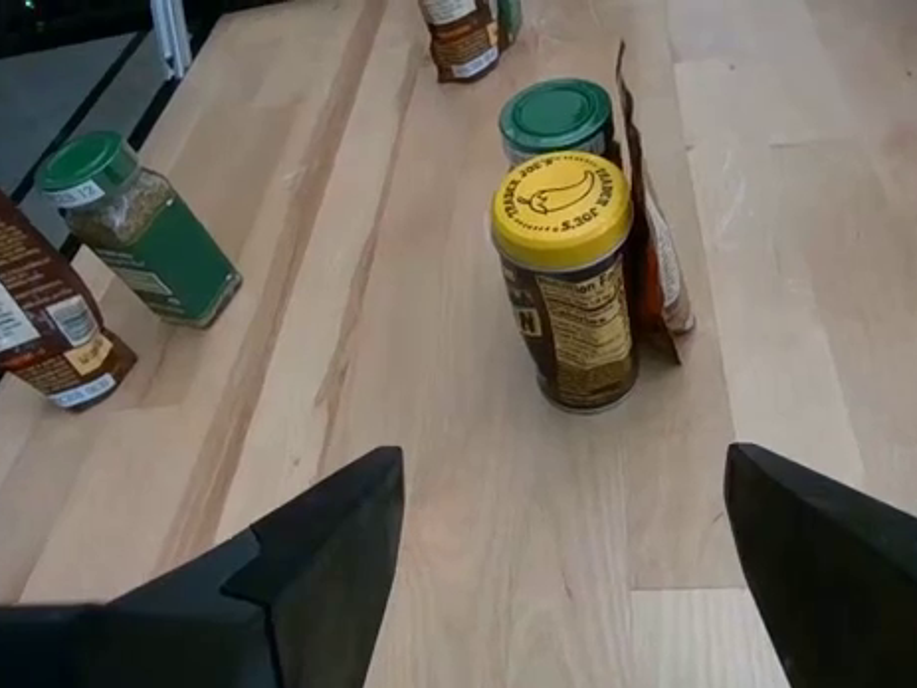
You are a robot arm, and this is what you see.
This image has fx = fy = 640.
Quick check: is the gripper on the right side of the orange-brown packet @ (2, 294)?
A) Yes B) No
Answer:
A) Yes
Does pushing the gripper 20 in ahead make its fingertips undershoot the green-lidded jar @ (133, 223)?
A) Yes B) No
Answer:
B) No
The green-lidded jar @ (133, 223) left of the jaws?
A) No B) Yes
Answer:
B) Yes
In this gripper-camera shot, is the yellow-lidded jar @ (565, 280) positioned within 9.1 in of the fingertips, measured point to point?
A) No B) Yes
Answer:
B) Yes
